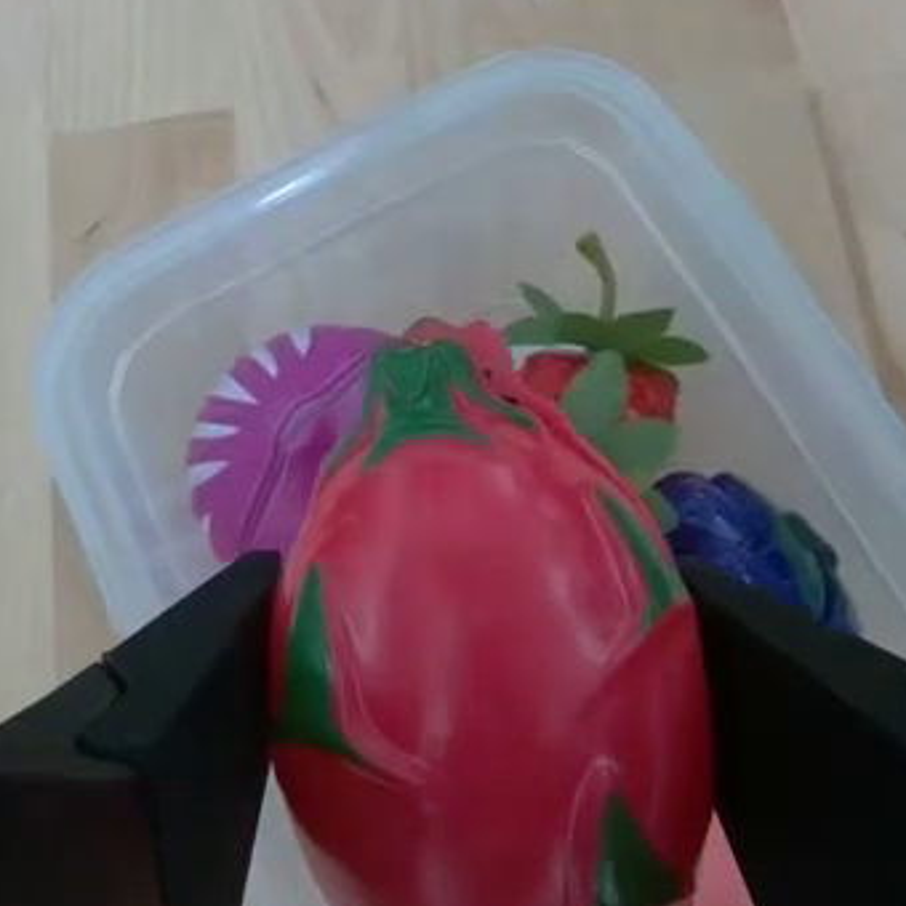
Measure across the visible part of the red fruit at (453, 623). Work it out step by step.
Actual size ≈ 4.0 cm
Edge pixels: (275, 623), (694, 623)
Apparent size = 694 - 275 = 419 px
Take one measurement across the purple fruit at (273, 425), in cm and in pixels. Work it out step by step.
Actual size ≈ 4.4 cm
Edge pixels: (211, 541), (328, 326)
Apparent size = √((328 - 211)² + (541 - 326)²) = 245 px
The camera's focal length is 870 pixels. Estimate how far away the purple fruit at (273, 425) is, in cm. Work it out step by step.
Depth = focal length × actual size / apparent size = 870 × 4.4 / 245 = 15.6 cm
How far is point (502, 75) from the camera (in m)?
0.152
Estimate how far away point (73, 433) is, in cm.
14.8
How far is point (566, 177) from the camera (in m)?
0.198
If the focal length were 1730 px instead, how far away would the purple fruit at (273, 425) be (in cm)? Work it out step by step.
Depth = focal length × actual size / apparent size = 1730 × 4.4 / 245 = 31.1 cm
